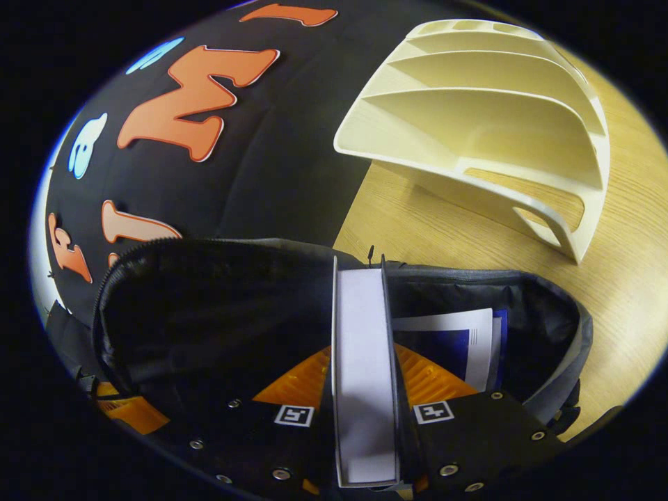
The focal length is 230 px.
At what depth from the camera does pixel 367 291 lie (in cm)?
13.5

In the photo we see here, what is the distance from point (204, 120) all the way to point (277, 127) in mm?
175

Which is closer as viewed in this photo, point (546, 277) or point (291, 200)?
point (546, 277)

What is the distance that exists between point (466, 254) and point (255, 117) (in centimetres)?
50.1

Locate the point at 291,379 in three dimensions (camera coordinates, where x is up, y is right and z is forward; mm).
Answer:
(-76, -24, 96)

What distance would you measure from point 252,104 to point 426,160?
0.397 metres

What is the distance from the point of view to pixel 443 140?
0.233 m

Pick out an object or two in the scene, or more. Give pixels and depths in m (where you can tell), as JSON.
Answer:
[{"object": "white book", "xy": [362, 312], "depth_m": 0.127}, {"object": "white bookshelf", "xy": [486, 118]}]

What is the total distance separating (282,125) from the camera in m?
0.417

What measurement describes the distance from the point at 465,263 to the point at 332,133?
44.0 cm

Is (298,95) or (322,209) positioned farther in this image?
(322,209)

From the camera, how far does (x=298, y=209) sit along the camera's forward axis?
55.9 centimetres

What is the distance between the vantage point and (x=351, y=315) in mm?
127

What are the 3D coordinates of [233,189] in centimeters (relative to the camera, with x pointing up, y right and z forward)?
(15.9, -23.5, 46.0)

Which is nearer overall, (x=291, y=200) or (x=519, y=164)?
(x=519, y=164)

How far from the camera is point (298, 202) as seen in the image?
54.8 cm

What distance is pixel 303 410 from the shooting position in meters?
0.066

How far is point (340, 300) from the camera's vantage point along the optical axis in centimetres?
13.5
